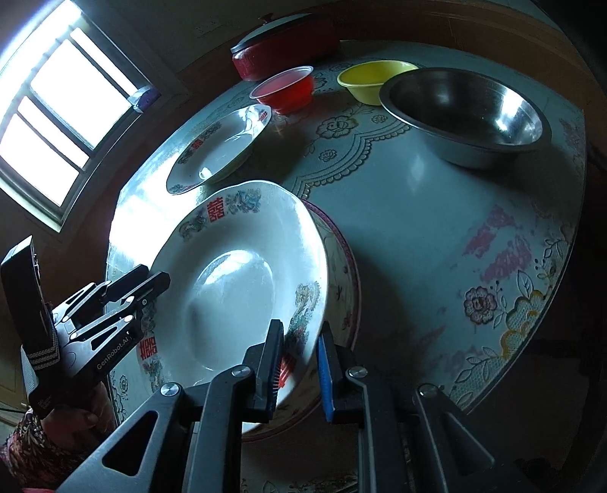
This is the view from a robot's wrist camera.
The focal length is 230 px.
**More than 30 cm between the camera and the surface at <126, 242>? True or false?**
True

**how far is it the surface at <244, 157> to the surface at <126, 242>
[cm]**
33.2 cm

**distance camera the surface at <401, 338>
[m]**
0.136 m

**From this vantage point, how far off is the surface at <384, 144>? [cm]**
21.6 cm

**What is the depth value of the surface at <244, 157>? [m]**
0.275 m

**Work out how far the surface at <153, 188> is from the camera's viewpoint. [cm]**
45.3 cm

